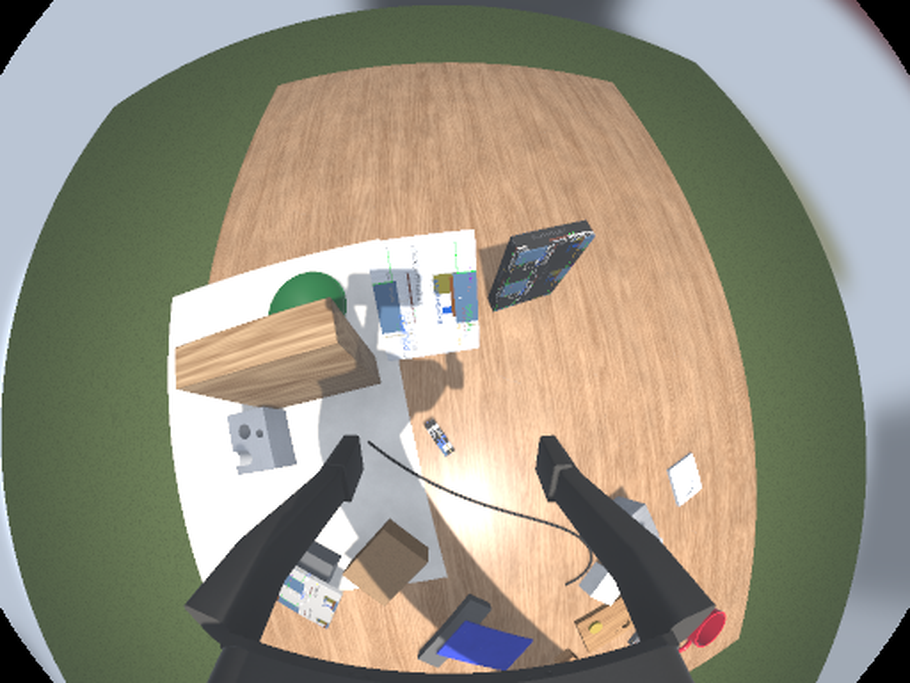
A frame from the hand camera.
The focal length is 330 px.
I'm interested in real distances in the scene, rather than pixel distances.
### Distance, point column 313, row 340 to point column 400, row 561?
27.9 cm.

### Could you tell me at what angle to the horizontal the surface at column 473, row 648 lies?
11°.

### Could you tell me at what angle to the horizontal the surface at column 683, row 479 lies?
4°.

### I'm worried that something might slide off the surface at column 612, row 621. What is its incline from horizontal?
2°.

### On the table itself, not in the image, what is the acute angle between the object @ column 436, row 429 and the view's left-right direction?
56°.

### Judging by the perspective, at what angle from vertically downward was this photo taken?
16°.

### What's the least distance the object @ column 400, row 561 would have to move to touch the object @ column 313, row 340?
18.1 cm.

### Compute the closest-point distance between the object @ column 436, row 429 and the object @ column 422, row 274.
8.7 cm.

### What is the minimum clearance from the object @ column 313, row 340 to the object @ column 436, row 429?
8.1 cm.

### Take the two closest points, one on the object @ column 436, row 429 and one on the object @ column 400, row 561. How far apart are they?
11.5 cm.

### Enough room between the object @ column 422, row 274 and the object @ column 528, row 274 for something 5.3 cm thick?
No.

